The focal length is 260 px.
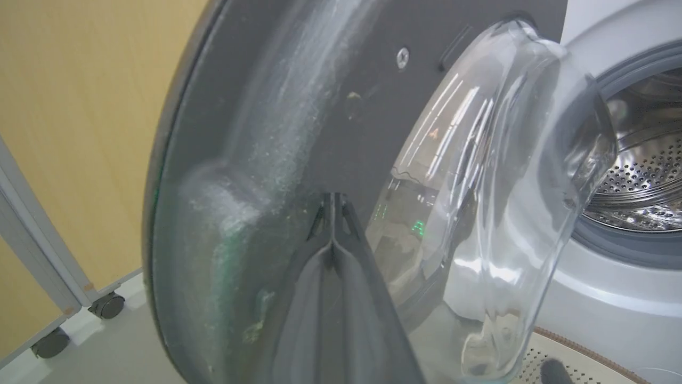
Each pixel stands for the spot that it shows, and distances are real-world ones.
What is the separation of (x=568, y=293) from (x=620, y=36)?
0.430m

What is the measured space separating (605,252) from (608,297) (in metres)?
0.088

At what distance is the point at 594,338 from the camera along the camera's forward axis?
0.468 meters

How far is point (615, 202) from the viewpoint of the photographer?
0.406 meters

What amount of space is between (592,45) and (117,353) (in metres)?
1.064

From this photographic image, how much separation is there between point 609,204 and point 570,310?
8.61 inches

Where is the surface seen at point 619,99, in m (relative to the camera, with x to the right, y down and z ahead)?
(0.390, -0.120, 0.340)

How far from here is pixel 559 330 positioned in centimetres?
50.3

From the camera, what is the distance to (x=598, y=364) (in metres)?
0.431

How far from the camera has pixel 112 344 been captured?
0.592m

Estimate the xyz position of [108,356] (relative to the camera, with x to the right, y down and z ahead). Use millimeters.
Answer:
(-529, 394, 567)

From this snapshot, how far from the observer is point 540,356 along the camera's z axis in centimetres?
47.7

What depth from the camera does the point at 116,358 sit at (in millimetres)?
566

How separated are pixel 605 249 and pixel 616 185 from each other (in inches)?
4.40

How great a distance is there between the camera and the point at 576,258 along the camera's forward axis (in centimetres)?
45.0

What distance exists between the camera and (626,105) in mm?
339

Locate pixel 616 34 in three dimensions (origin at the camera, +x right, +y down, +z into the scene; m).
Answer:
(0.364, -0.198, 0.315)

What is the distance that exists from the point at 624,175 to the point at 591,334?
31.3cm
